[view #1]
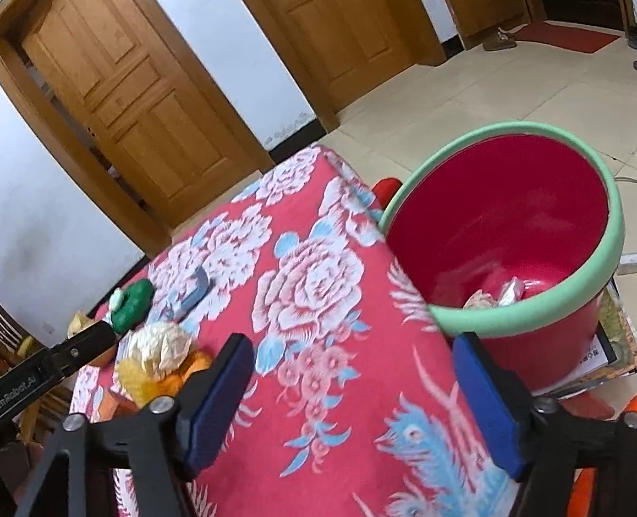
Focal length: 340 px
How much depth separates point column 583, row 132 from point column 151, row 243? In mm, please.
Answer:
1056 mm
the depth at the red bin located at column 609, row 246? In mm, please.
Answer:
169 mm
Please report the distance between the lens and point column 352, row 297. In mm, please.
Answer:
255 mm
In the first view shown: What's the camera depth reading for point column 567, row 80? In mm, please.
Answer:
1107 mm
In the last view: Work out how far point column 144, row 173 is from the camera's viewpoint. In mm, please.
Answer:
1982 mm
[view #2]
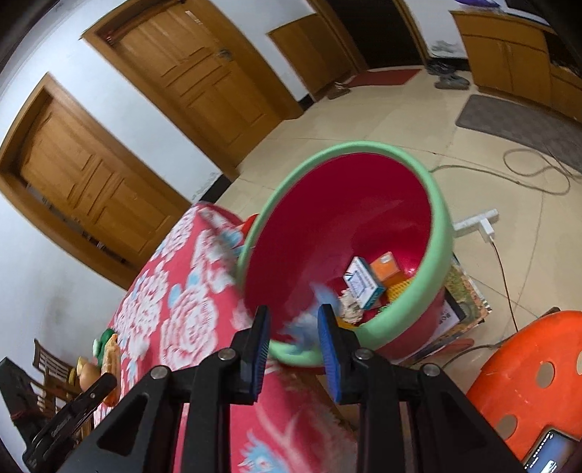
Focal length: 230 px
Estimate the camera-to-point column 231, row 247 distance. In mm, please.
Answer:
333 mm
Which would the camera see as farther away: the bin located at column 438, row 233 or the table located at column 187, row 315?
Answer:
The table
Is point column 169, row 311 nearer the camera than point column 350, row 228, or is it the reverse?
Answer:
Point column 169, row 311
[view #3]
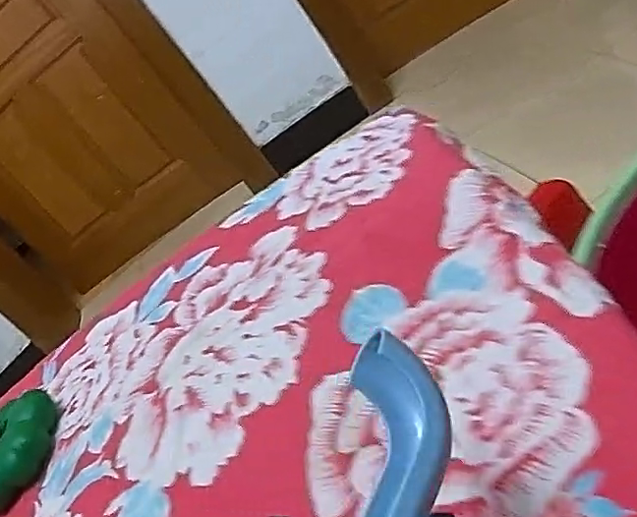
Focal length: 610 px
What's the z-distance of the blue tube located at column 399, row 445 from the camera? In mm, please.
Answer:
133 mm
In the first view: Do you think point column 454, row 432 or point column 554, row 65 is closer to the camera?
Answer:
Point column 454, row 432
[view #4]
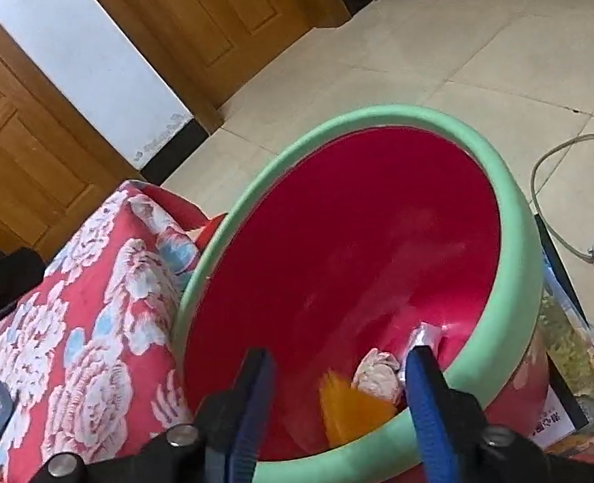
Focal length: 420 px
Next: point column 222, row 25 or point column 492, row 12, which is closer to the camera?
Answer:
Point column 492, row 12
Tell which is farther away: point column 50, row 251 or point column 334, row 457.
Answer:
Point column 50, row 251
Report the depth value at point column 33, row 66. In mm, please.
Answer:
1364 mm
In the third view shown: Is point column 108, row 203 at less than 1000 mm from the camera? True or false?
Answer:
False
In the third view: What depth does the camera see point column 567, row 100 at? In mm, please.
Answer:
1398 mm
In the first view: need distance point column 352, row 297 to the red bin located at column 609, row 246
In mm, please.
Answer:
197 mm
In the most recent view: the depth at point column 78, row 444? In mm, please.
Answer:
216 mm
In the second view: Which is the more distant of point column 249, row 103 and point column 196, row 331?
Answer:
Point column 249, row 103
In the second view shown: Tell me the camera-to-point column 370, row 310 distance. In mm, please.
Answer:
362 mm
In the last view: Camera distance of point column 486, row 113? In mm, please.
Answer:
1001 mm
